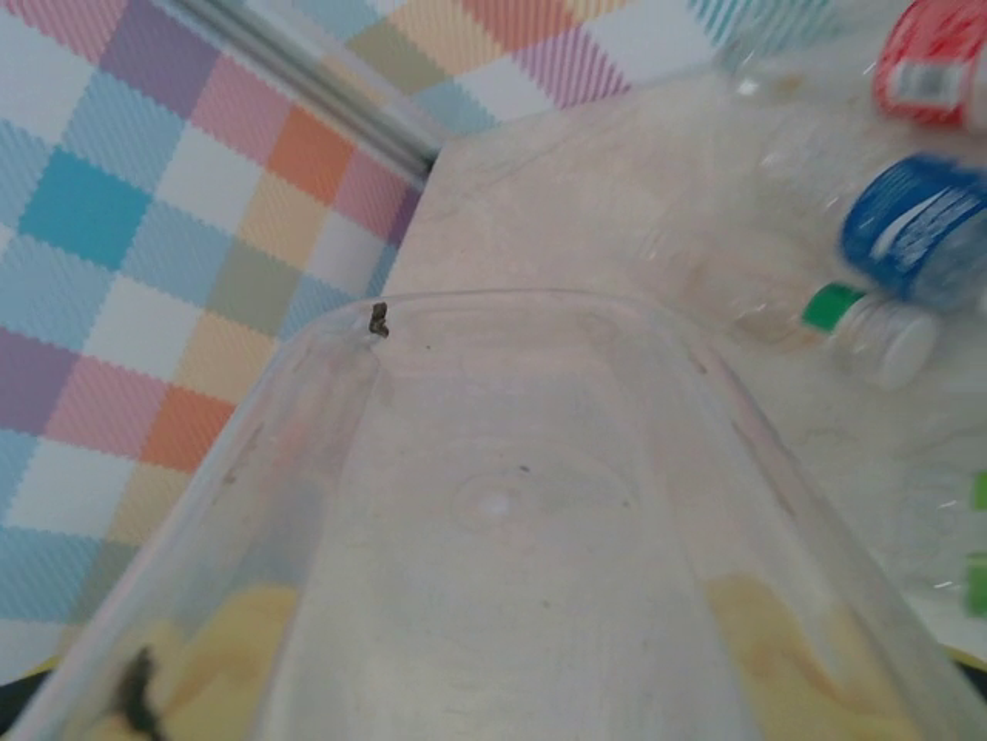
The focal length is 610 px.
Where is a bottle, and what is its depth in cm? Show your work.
Position in the image: (944, 508)
Opposite edges: (941, 466), (941, 593)
Size in pixels = 593 - 466 = 127 px
True size: about 5.7 cm
Depth = focal length * true size / size in pixels = 610 * 5.7 / 127 = 27.4 cm
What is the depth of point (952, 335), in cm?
29.6
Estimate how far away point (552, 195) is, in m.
0.558
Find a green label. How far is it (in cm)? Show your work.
Position in the image: (827, 307)
Opposite edges: (811, 326), (848, 286)
Size in pixels = sqrt((848 - 811)^2 + (326 - 286)^2) = 54 px
True size: about 2.6 cm
Depth = focal length * true size / size in pixels = 610 * 2.6 / 54 = 29.4 cm
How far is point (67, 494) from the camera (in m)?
0.594
